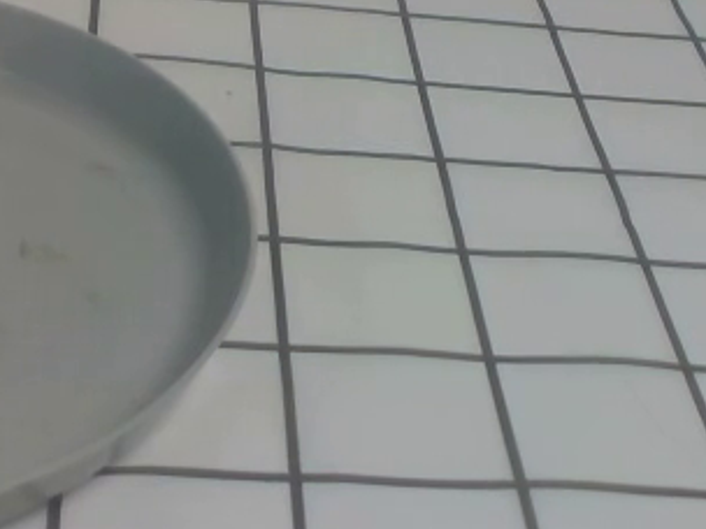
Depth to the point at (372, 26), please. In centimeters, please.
44.2 centimeters.
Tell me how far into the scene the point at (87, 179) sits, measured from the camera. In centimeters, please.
35.4 centimeters.
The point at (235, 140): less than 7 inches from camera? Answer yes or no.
No.
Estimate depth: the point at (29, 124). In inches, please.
14.5 inches.
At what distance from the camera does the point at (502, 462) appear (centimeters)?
30.1 centimeters.
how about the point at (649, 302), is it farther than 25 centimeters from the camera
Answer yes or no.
Yes.
